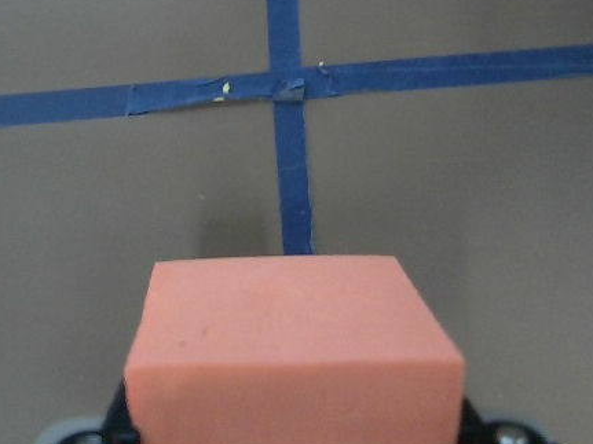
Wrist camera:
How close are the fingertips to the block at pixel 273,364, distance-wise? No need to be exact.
The distance separating the block at pixel 273,364 from the fingertips is 5 centimetres.

